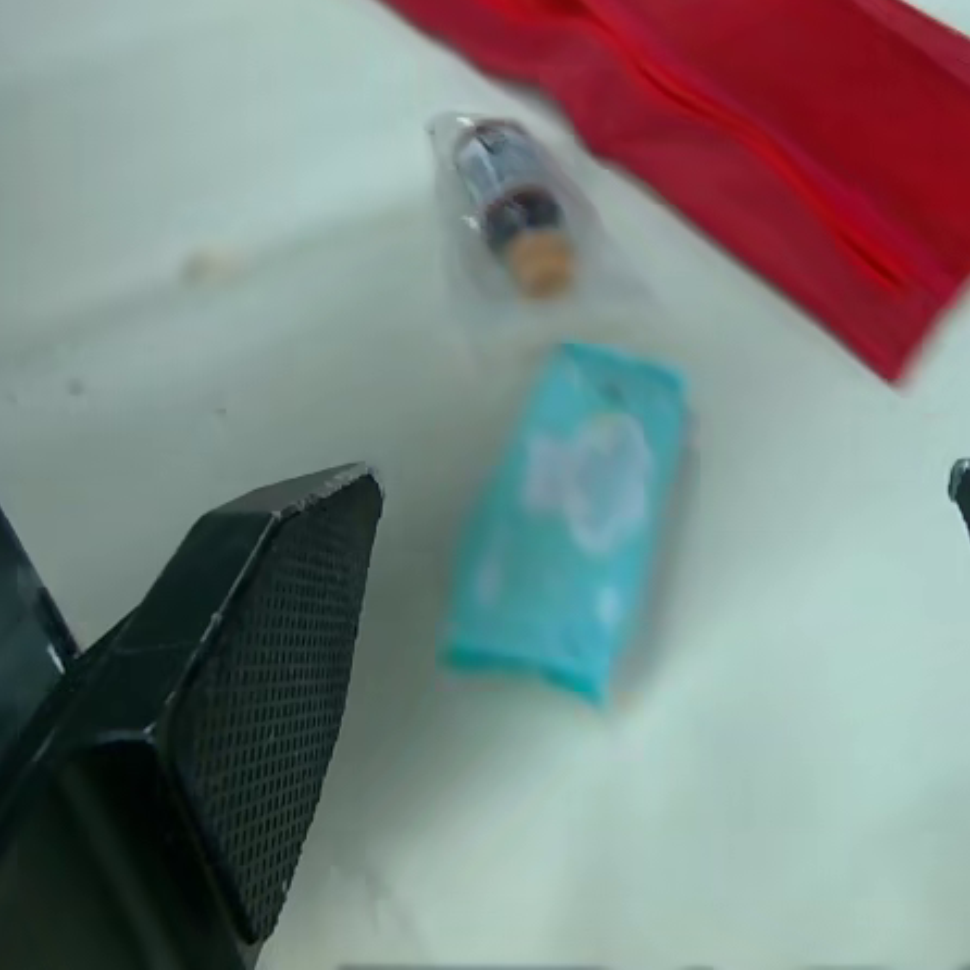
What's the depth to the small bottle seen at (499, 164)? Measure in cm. The small bottle seen at (499, 164) lies at roughly 28.6 cm from the camera.
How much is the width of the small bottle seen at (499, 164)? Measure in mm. To fit around the small bottle seen at (499, 164), the fingers should spread 27 mm.
